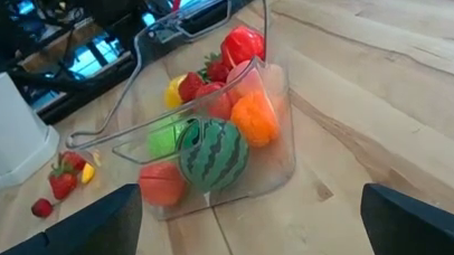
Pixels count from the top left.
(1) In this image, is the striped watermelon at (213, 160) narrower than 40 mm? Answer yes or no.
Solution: no
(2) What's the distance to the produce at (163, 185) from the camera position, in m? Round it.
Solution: 0.32 m
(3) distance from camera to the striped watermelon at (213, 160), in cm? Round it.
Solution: 29 cm
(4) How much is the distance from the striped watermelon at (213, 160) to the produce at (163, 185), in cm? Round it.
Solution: 6 cm
